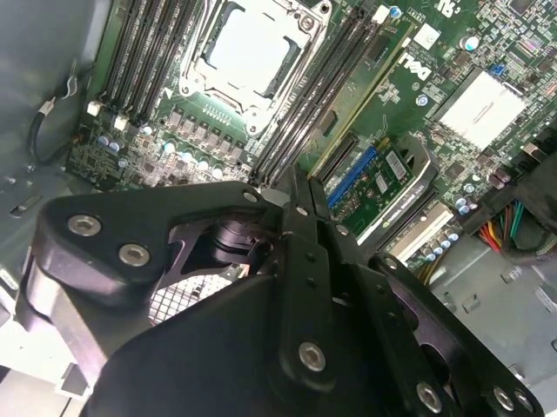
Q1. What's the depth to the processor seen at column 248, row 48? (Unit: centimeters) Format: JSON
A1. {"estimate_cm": 22.5}

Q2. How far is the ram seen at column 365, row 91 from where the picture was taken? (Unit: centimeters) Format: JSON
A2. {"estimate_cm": 24.2}

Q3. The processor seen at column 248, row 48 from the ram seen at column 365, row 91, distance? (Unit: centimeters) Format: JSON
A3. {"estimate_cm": 8.6}

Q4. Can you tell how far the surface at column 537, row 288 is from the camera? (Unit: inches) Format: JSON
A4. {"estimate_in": 9.1}

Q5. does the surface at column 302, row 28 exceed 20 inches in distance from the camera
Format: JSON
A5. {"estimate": false}

